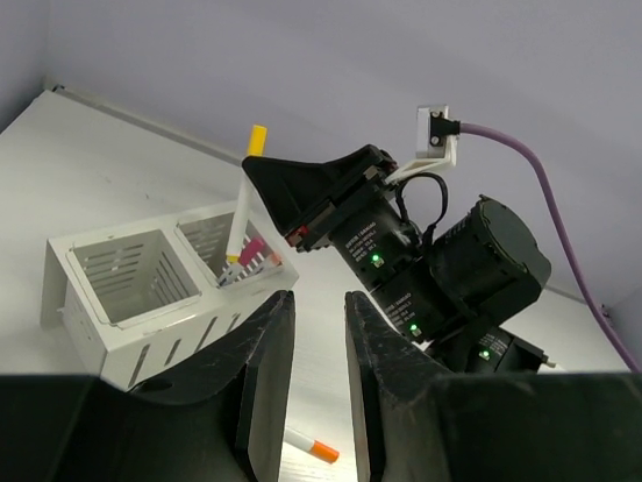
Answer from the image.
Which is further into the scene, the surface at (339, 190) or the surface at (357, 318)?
The surface at (339, 190).
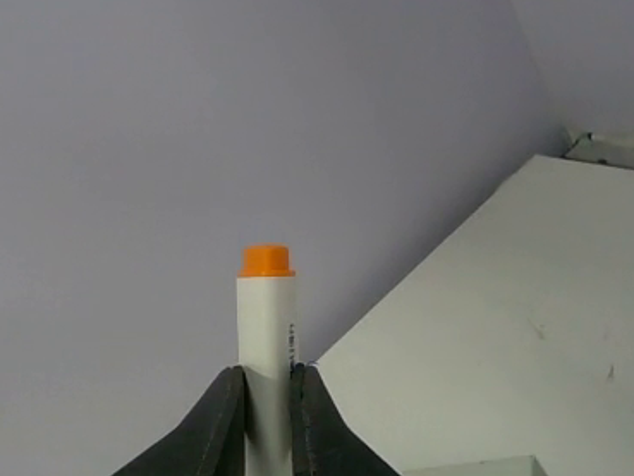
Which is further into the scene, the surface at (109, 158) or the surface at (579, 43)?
The surface at (579, 43).
